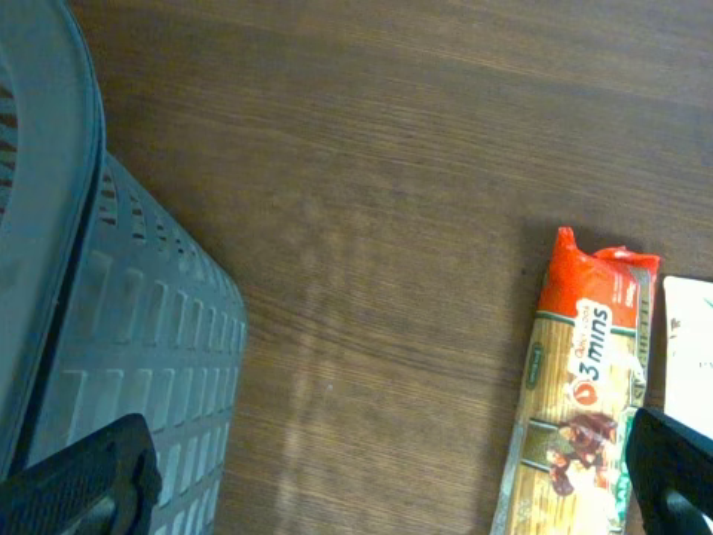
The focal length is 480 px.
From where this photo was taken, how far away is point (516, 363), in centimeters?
That's 36.2 centimeters.

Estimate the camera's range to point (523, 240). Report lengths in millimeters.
Looks like 383 millimeters.

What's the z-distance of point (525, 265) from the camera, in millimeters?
Depth: 378 millimeters.

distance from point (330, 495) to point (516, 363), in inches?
Around 6.7 inches.

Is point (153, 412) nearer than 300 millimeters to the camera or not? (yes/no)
yes

